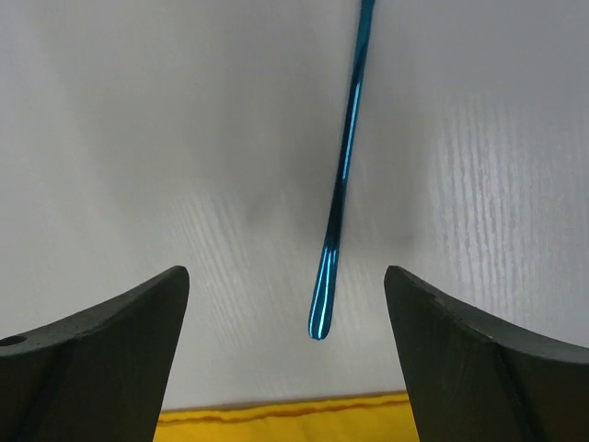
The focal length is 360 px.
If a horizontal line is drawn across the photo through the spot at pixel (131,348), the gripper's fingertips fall above it.
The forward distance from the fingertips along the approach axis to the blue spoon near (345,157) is 4.2 centimetres.
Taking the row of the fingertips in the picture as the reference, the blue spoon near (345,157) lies above it.
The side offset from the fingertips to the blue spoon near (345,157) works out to 2.6 centimetres to the right.
